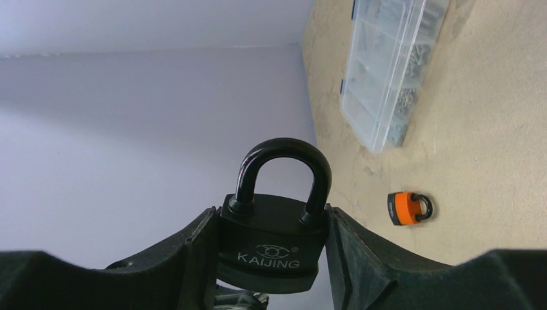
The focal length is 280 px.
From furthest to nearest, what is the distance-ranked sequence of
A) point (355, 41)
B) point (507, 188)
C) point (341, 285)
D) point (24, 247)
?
point (24, 247) → point (355, 41) → point (507, 188) → point (341, 285)

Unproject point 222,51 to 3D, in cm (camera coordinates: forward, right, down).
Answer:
(84.8, -16.9, -32.4)

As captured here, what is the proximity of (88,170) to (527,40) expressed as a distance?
88.1cm

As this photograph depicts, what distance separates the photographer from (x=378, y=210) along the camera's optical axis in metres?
0.479

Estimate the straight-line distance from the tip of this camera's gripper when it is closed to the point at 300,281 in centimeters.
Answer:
3.9

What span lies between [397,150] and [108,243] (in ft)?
2.355

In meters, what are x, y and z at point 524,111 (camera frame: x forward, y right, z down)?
(0.222, 0.197, -0.038)

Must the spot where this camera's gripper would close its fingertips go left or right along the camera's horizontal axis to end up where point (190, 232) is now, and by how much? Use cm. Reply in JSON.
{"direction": "left", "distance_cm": 2.9}

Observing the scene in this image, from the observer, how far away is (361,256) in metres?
0.082

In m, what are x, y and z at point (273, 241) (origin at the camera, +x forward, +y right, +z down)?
(0.126, -0.002, 0.037)

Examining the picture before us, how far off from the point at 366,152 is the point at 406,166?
0.383 feet

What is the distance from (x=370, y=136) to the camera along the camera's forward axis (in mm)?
389

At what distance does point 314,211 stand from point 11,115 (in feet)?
3.160

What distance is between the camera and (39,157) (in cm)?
72.8

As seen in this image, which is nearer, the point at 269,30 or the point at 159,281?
the point at 159,281

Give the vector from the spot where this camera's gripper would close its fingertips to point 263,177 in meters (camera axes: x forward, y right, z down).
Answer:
(0.640, -0.041, 0.026)

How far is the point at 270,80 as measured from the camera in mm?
848

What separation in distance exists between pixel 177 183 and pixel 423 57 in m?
0.649

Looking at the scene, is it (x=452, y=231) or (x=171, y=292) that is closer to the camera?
(x=171, y=292)

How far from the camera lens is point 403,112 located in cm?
35.4

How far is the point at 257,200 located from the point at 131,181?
2.370 ft

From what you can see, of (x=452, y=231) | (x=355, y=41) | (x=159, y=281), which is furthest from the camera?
(x=355, y=41)

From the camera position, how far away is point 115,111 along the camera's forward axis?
77.6 cm

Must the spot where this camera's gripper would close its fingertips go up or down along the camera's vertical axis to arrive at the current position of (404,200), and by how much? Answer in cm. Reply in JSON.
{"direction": "down", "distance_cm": 2.9}

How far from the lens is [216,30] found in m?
0.771

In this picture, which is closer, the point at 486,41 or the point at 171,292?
the point at 171,292

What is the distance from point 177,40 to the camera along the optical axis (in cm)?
79.3
